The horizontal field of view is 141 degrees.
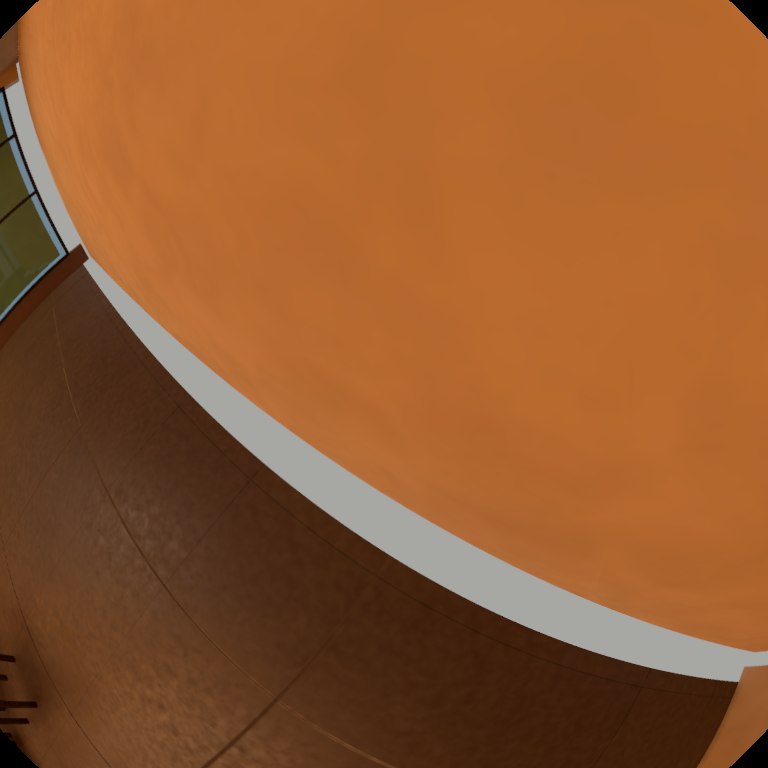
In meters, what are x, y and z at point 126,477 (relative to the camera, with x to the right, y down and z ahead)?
(-1.426, 0.518, 1.254)

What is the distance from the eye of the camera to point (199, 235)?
0.577 metres

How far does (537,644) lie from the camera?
79.7 centimetres

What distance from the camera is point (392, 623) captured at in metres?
0.913

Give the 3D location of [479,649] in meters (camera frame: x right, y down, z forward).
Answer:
(0.355, 0.988, 0.822)

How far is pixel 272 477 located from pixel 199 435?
1.661 feet

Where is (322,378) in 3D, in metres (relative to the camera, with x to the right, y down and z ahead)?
(-0.145, -0.013, 0.723)

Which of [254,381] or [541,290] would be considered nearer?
[541,290]

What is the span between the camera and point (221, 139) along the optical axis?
0.324 m

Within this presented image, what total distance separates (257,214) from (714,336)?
60.3 cm

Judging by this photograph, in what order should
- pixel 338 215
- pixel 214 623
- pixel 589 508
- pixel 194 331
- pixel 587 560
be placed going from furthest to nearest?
pixel 194 331
pixel 214 623
pixel 587 560
pixel 589 508
pixel 338 215

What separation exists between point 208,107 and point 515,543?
4.037 ft

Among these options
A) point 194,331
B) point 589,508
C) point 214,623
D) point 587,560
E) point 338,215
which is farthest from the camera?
point 194,331

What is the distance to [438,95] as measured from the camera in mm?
175

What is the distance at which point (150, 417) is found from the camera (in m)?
1.485

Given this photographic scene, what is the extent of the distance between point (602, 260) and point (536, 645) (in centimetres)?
132.3

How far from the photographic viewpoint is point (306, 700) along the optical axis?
2.320 ft

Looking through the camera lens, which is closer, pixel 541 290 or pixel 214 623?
pixel 541 290

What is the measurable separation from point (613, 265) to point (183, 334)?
190.1 centimetres

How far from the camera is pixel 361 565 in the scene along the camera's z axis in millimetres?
1056

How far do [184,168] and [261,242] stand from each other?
26.3 cm

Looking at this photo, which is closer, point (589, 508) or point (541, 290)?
point (541, 290)

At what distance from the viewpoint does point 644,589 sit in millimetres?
541
